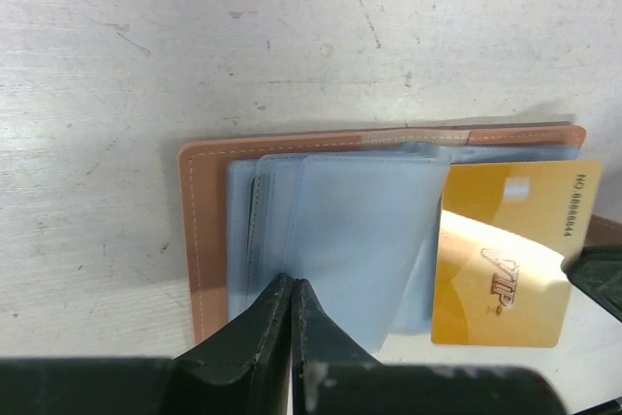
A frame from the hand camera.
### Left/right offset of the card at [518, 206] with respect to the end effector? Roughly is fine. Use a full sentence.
Relative to the jaws, the side-to-side position of the card at [518, 206] is 8 cm to the right.

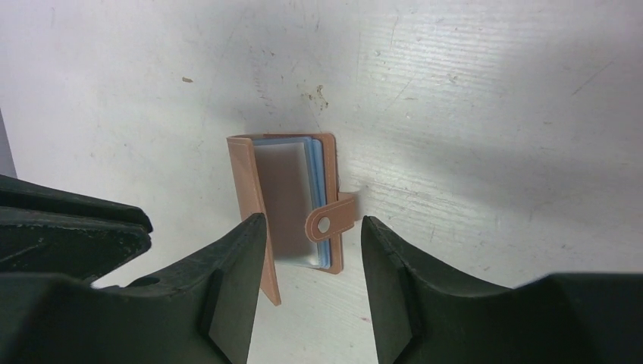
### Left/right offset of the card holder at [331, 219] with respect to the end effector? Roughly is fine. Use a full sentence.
Relative to the jaws, the side-to-side position of the card holder at [331, 219] is 1 cm to the right.

